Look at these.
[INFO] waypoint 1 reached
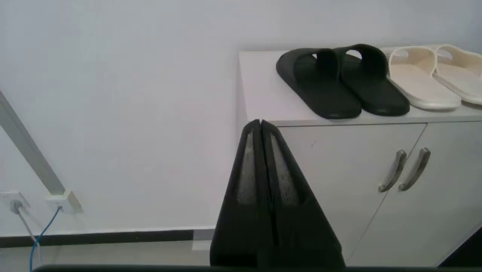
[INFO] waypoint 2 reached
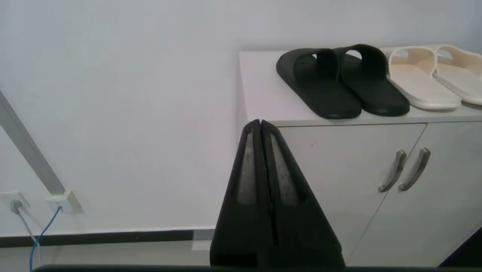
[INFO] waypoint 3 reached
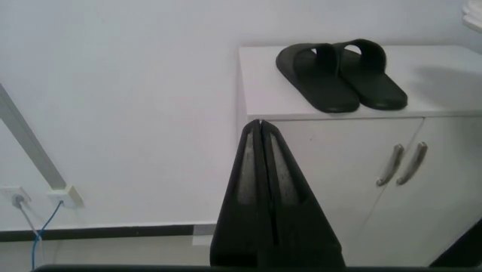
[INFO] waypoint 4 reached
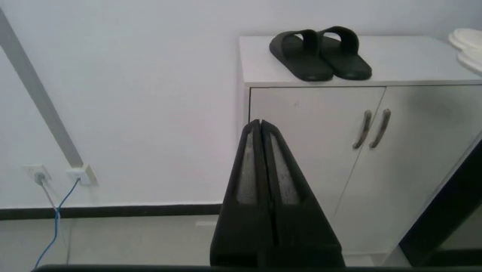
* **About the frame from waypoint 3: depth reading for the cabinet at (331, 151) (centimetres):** 36
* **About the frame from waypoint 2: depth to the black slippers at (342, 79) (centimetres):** 37
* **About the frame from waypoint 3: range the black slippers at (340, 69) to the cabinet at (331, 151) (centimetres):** 13
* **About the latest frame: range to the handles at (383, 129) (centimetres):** 46
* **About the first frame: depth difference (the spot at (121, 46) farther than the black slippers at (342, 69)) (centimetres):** 10
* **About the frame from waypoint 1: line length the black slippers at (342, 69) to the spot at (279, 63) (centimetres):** 10
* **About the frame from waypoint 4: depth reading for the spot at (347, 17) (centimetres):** 61
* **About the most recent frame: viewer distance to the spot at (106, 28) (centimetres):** 58
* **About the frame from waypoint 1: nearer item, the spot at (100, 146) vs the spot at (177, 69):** spot at (177, 69)
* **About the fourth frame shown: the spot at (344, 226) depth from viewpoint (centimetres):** 68
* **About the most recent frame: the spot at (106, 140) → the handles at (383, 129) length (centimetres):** 75
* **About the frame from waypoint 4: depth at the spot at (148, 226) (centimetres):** 96
